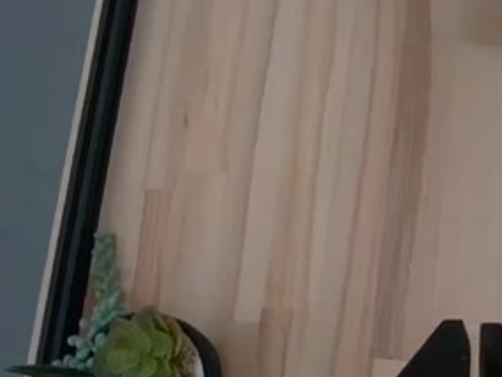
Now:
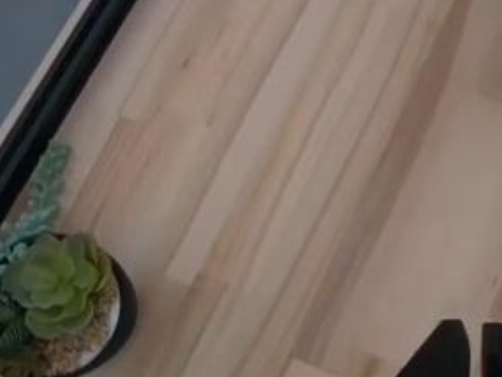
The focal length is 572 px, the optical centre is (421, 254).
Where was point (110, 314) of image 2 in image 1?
[195, 372]
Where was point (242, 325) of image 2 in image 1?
[318, 343]
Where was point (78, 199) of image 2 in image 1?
[136, 278]
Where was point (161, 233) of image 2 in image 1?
[217, 284]
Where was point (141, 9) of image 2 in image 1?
[131, 87]
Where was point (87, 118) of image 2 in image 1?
[119, 203]
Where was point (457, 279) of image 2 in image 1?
out of view
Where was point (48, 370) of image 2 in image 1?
out of view
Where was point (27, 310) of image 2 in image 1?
out of view
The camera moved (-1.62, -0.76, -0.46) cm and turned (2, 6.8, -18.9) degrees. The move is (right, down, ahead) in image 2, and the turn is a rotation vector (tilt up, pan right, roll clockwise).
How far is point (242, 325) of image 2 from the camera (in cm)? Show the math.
In image 1: (318, 343)
Lens distortion: small
Without the rotation = (318, 343) rotated by (-2, -6.8, 18.9) degrees = (219, 315)
Shift in x = 219 - 242 = -23 px
Pixels from centre = 219 - 421 = -202 px
Depth = (focal length * move right - pixels from centre * move ahead) / shift = (572 * (-1.62) - (-202) * (-0.46)) / (-23) = (-926.64 - 92.92) / (-23) = -1019.56 / (-23) = 44.3 cm
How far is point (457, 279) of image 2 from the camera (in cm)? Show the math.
In image 1: out of view, so can't triangulate
Estimated depth ≈ 47.0 cm
